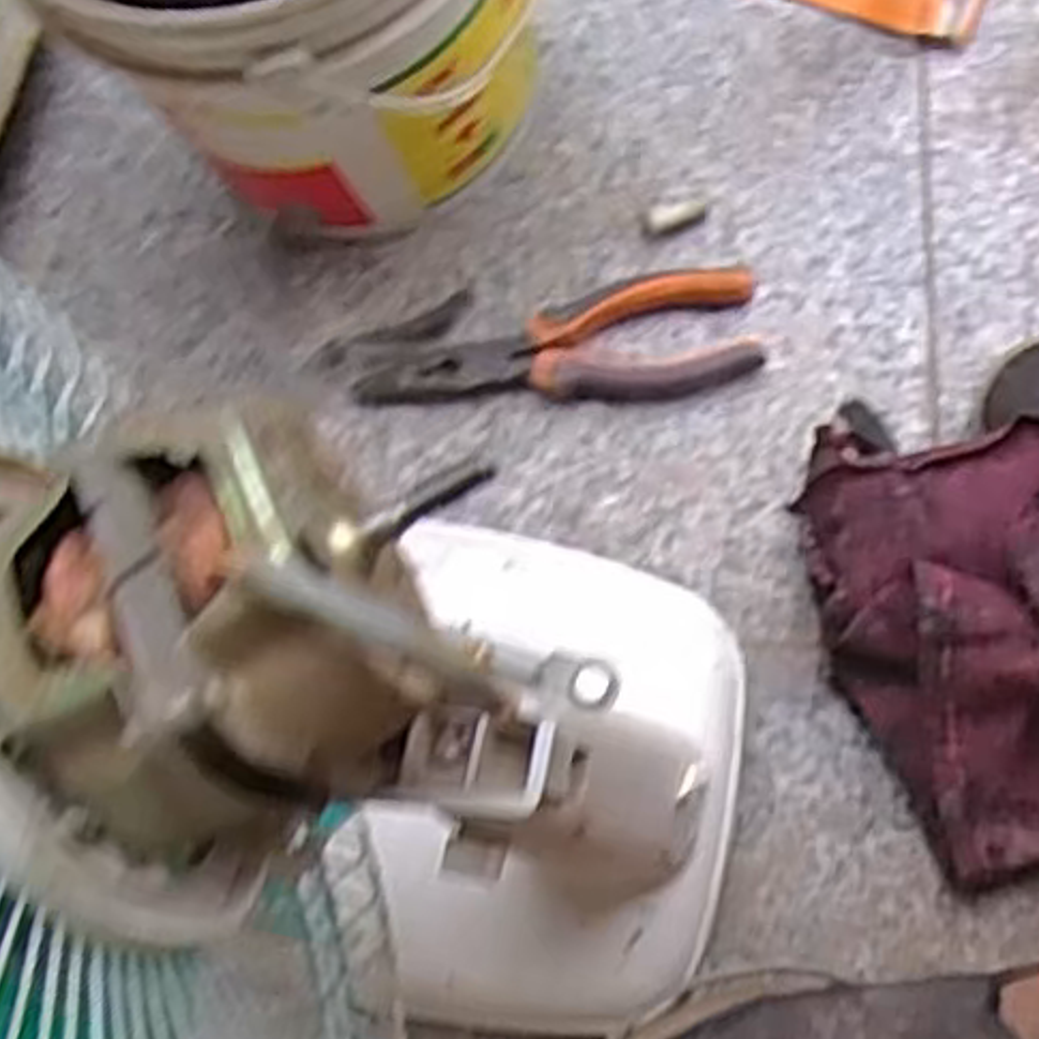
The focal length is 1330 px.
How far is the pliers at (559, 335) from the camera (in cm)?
60.0
